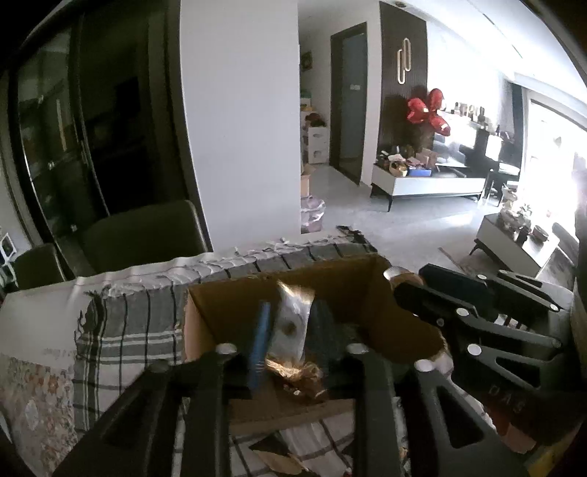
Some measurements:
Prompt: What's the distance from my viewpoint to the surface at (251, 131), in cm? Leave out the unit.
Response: 104.3

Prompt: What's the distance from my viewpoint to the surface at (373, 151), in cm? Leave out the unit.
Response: 215.7

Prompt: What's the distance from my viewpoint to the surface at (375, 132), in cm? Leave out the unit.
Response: 202.2

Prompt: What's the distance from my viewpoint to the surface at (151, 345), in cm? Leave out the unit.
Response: 31.3

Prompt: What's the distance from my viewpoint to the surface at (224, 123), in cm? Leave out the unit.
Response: 97.4

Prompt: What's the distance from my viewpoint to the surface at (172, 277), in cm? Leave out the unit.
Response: 44.7

